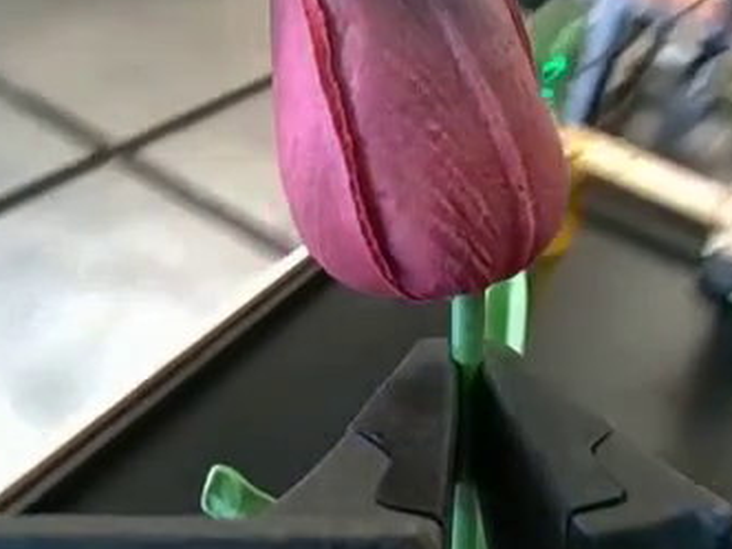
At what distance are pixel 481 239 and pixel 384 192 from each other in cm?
1.3

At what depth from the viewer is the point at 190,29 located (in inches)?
117.56

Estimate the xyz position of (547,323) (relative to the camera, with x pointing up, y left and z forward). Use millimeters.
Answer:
(-43, -163, 632)

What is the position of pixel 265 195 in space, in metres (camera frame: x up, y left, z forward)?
(0.243, 0.302, 2.183)

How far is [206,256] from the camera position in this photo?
1939mm

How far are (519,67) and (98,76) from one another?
109.29 inches

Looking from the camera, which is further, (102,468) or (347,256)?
(102,468)

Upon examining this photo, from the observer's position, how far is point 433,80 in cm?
8.5

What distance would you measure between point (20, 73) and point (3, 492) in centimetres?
246.0

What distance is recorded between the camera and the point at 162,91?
2577mm

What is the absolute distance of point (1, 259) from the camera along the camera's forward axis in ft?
6.02

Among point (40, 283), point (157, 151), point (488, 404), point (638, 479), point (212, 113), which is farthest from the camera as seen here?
point (212, 113)

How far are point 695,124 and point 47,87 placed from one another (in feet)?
7.51

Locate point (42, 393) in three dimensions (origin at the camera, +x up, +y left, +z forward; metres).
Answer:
(-0.251, 0.683, 1.551)

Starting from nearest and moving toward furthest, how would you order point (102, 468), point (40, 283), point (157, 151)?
point (102, 468) < point (40, 283) < point (157, 151)

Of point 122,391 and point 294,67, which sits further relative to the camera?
point 122,391

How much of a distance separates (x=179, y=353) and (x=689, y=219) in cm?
56.2

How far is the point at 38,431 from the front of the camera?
1.49 metres

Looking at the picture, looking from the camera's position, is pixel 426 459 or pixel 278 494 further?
pixel 278 494

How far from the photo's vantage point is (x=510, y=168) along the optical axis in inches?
3.41

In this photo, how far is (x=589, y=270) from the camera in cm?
69.8

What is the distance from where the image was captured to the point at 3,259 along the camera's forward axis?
1.83 metres
